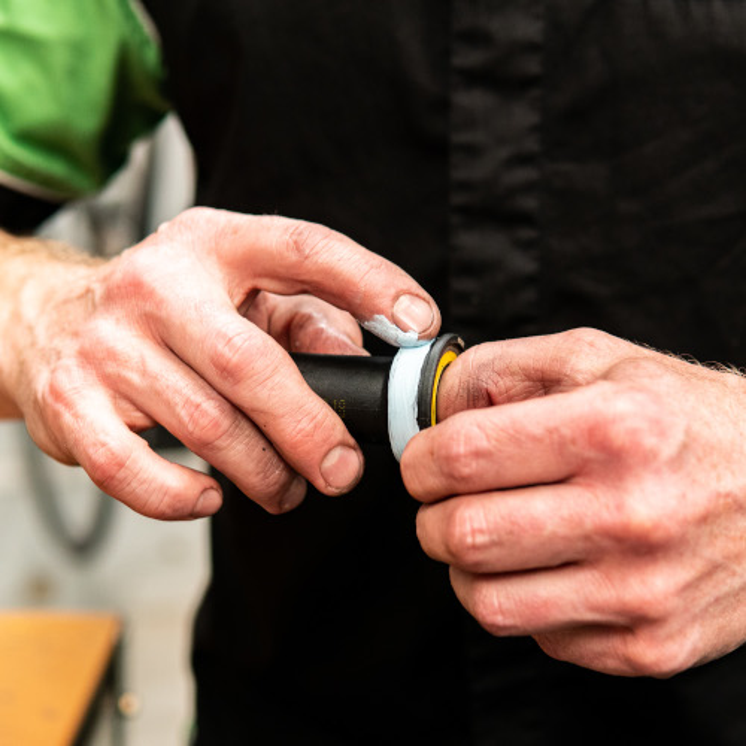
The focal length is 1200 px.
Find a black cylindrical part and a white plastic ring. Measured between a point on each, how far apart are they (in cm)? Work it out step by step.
Black cylindrical part: at (351, 390), depth ≈ 42.4 cm
White plastic ring: at (405, 396), depth ≈ 41.3 cm
Difference in the image plane ≈ 1.9 cm
Depth difference = 42.4 − 41.3 = 1.1 cm
Distance = √(difference in the image plane² + depth difference²) = √(1.9² + 1.1²) = 2.2 cm
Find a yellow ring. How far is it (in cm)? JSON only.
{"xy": [437, 381], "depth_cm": 41.8}
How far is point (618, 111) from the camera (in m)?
0.47
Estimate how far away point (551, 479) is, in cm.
38.2
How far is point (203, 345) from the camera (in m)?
0.41
